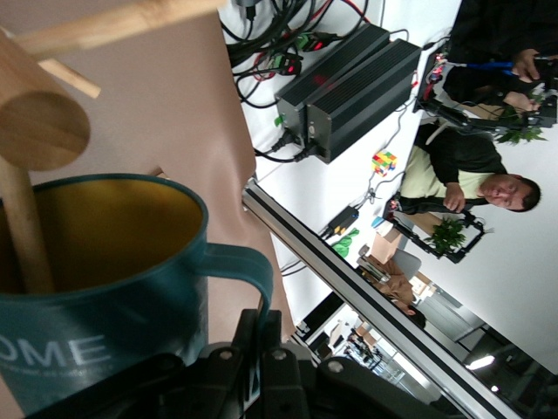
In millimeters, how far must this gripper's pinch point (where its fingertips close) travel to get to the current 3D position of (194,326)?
49

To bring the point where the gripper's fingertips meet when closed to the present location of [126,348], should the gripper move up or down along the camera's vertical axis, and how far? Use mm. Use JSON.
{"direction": "up", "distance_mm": 20}

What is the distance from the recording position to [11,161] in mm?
92

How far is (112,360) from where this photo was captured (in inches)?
4.06

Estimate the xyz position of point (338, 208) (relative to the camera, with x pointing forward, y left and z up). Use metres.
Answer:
(1.146, -0.193, 0.017)

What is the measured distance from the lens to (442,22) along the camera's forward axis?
0.856 meters

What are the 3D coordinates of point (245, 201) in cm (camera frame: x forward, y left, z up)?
(67.0, 7.2, 2.4)

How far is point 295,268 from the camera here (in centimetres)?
117.5

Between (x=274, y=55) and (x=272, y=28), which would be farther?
(x=274, y=55)

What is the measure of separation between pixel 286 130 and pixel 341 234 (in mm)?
652

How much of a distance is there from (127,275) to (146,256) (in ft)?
0.049

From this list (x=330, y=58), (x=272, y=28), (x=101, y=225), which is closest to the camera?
(x=101, y=225)

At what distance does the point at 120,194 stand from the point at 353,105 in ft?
1.579

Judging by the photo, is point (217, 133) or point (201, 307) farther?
point (217, 133)

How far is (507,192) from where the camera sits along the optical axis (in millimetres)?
1743

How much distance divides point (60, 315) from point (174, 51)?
1.306ft

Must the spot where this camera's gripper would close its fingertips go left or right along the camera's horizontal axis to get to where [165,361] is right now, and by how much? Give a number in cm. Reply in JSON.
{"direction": "left", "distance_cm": 2.8}

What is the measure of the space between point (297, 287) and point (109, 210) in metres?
1.225

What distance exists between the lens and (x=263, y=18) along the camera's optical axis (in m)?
0.477

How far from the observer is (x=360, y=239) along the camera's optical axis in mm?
1518

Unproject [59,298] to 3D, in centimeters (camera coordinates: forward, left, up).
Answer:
(8.7, 5.8, -2.2)

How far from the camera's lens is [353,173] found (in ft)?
3.443

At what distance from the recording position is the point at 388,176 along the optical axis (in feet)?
4.213

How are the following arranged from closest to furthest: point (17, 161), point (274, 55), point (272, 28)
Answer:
point (17, 161)
point (272, 28)
point (274, 55)

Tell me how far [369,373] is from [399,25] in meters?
0.810

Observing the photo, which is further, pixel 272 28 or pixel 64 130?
pixel 272 28

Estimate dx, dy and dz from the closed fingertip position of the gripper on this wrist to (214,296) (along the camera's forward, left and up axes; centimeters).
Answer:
(70.5, 16.4, -15.1)
